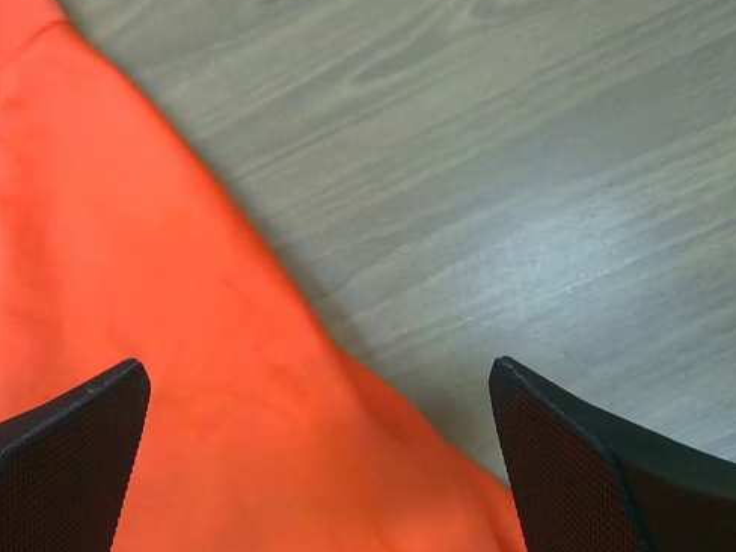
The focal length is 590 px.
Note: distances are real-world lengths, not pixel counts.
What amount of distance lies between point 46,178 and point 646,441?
292 mm

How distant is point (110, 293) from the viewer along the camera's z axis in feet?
0.878

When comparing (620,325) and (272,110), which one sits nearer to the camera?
(620,325)

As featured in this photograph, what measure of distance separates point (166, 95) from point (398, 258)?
5.50 inches

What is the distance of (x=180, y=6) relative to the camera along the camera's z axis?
11.37 inches

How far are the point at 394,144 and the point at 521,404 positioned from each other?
16.0 cm

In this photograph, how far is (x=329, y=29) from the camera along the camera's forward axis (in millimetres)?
273

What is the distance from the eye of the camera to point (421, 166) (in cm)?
25.8

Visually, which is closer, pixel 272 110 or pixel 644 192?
pixel 644 192

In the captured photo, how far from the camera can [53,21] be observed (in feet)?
0.952

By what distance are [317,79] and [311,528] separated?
19.4cm

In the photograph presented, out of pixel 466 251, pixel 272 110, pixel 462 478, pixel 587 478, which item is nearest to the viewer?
pixel 587 478

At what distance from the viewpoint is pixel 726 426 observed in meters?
0.224

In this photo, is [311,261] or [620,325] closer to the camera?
[620,325]

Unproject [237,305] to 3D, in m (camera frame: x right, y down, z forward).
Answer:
(-0.057, 0.013, 0.254)

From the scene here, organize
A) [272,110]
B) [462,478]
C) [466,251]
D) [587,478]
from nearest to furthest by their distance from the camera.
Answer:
[587,478] → [462,478] → [466,251] → [272,110]

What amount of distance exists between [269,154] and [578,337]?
0.507 feet

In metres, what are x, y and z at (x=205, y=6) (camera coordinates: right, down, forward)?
(-0.079, -0.131, 0.286)

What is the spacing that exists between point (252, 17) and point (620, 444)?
0.849 feet

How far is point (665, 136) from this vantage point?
0.242 m

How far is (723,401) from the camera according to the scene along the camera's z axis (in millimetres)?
225

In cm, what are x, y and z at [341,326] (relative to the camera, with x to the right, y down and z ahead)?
(-1.2, 2.2, 25.4)

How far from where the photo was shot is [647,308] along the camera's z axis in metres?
0.234
